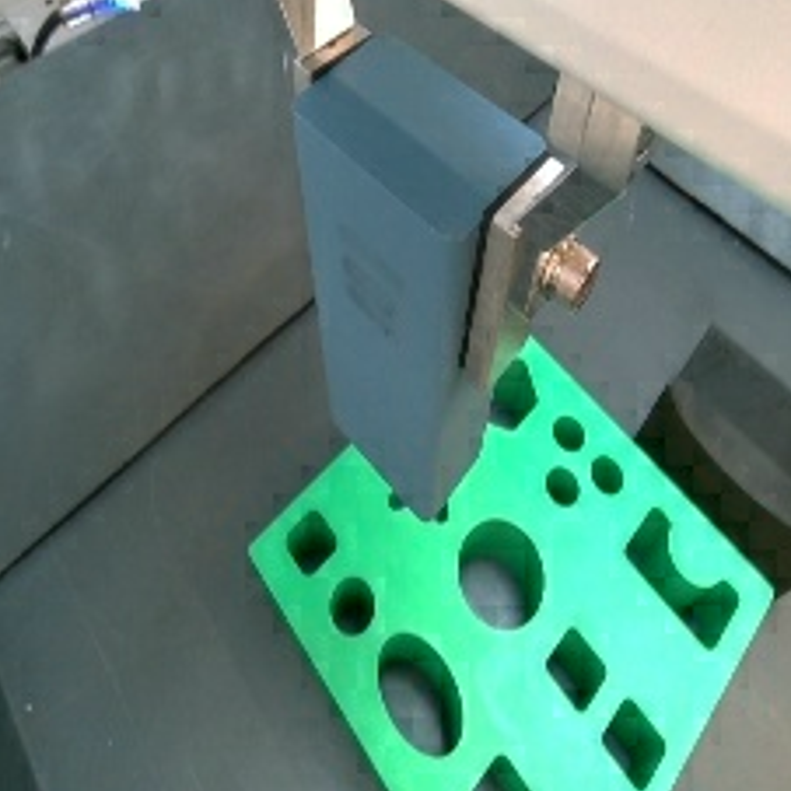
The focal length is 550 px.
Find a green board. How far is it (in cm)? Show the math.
Pixel: (586, 701)
Endpoints: (371, 758), (663, 480)
Span in the image = √((663 − 371)² + (758 − 480)²) = 403 px
True span ≈ 22.9 cm
Depth = focal length × true span / span in the image = 550 × 22.9 / 403 = 31.3 cm
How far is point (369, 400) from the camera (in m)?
0.175
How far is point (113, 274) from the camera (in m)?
0.393
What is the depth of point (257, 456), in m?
0.425
